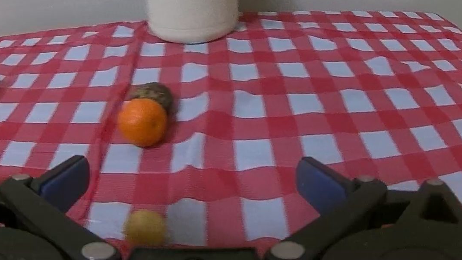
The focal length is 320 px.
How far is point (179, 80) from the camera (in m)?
0.348
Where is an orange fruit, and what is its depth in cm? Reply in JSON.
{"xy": [141, 120], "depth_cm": 24.8}
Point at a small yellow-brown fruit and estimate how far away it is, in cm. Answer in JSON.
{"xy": [146, 227], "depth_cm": 17.2}
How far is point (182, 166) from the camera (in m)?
0.242
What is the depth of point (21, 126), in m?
0.293
